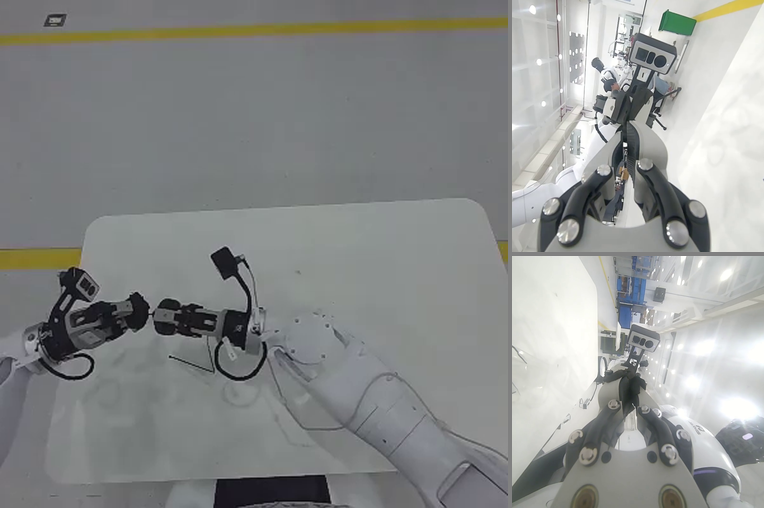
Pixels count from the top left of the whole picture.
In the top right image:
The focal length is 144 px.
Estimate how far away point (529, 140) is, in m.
5.408
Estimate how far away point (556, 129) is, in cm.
673.8
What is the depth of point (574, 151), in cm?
686.7
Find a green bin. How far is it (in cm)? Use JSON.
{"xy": [677, 24], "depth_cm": 203.8}
